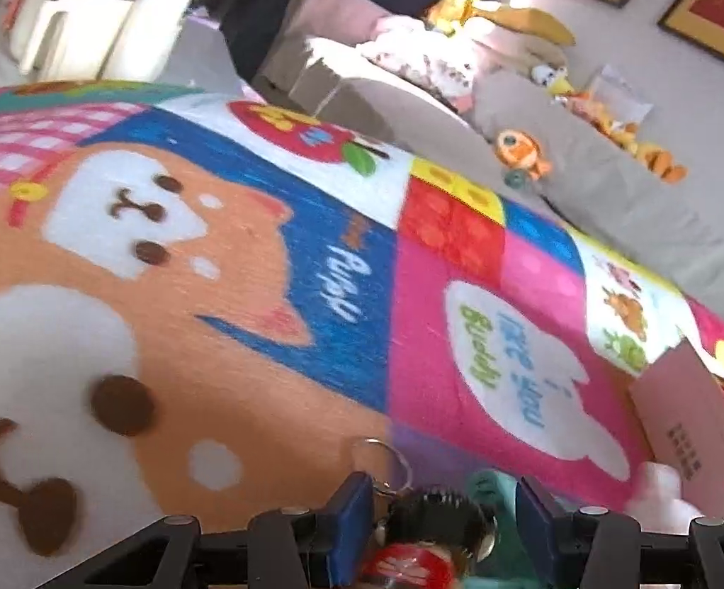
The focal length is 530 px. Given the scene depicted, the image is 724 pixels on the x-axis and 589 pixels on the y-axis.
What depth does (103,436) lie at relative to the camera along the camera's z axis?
129 mm

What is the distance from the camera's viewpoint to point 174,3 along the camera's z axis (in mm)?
523

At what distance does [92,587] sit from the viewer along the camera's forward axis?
6.5cm

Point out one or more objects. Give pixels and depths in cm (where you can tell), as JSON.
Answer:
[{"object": "thin metal key ring", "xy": [380, 456]}, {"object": "colourful patchwork play mat", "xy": [159, 317], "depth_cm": 17.7}]

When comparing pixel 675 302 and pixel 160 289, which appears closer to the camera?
pixel 160 289

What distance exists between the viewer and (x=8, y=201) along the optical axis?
18.5cm

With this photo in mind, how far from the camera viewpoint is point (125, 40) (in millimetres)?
531

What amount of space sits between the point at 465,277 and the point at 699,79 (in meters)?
1.63

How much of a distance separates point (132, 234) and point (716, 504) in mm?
332

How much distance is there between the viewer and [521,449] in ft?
0.78

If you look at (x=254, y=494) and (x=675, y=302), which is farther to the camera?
(x=675, y=302)

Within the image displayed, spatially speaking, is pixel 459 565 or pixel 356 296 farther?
pixel 356 296

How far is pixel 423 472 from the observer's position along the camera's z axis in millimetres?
189

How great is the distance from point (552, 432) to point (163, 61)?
2.057ft

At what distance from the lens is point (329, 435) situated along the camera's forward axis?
178mm

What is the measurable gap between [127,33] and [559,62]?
172.7 cm

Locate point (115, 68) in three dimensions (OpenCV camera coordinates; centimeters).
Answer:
(-30.2, -27.5, 55.0)

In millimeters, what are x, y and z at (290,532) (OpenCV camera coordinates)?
(-14, 42, 88)
